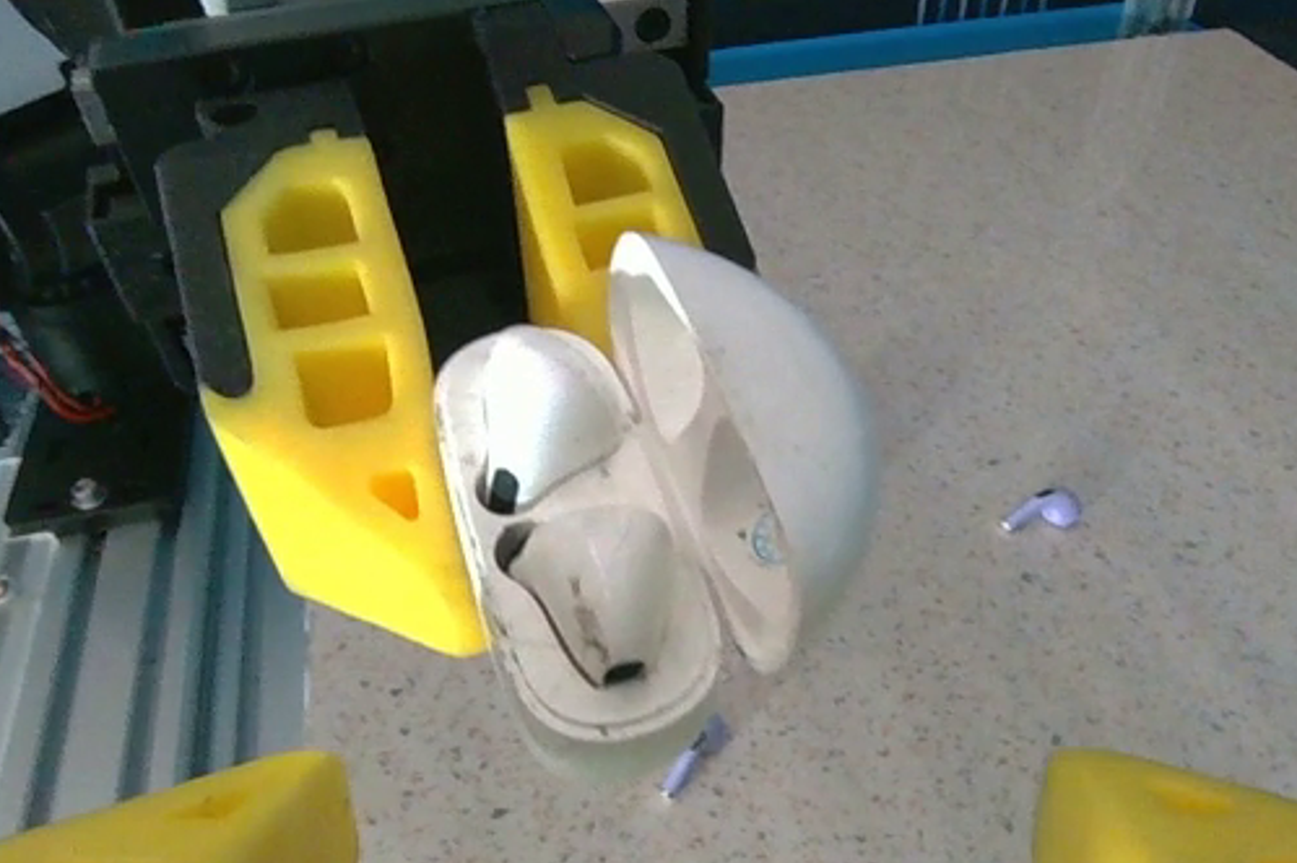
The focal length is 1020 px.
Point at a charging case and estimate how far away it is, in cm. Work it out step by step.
Location: (744, 445)
Edge pixels: (482, 612), (837, 362)
Size in pixels = sqrt((837 - 482)^2 + (612 - 362)^2) = 434 px
Real size: about 4.0 cm
Depth = focal length * real size / size in pixels = 1020 * 4.0 / 434 = 9.4 cm
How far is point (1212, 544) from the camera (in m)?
0.417
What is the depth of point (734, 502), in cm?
9.5
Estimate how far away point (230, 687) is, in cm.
37.4
